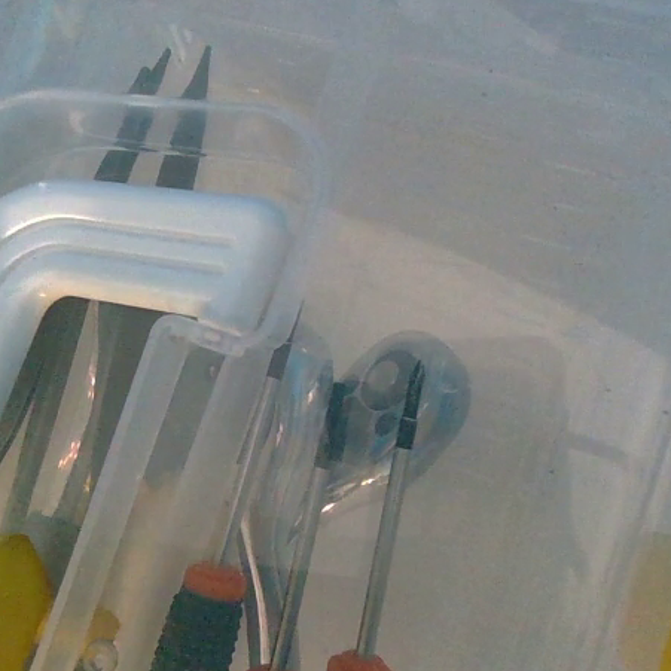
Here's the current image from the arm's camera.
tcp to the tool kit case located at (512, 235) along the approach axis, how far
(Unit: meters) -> 0.125 meters
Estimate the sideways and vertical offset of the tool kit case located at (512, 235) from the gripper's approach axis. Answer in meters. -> right: 0.064 meters, up: 0.021 meters
